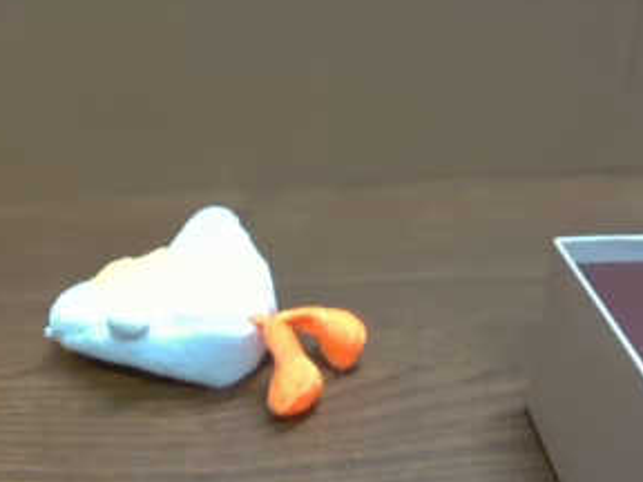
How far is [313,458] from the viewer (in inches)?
13.21

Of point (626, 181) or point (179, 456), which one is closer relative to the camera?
point (179, 456)

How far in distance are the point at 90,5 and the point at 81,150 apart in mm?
119

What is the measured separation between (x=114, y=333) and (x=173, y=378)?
0.049 metres

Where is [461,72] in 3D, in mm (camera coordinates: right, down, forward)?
(101, -127, 585)

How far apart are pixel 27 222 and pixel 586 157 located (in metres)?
0.452

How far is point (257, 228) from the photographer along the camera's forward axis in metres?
0.551

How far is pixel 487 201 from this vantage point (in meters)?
0.583

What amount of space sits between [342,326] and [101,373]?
136 mm

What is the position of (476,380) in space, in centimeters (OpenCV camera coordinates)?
(7.7, 7.2, 38.9)

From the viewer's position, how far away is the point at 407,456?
33.9 centimetres

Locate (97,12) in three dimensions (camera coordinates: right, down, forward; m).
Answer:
(-0.173, -0.176, 0.546)

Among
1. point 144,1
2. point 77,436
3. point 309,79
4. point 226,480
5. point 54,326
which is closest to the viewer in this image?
point 226,480

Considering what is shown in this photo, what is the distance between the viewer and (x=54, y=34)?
0.552 meters

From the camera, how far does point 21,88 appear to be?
1.868ft

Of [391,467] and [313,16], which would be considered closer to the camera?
[391,467]

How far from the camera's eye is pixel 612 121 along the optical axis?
61.1 centimetres

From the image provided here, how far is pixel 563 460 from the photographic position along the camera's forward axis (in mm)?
322

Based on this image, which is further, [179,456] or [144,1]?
[144,1]

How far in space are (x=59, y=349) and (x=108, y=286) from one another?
0.075 meters

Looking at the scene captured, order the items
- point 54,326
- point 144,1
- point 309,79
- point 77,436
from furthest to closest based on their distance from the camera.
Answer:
point 309,79
point 144,1
point 54,326
point 77,436

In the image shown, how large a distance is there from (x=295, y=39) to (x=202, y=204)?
148mm

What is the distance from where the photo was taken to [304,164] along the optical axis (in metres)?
0.613
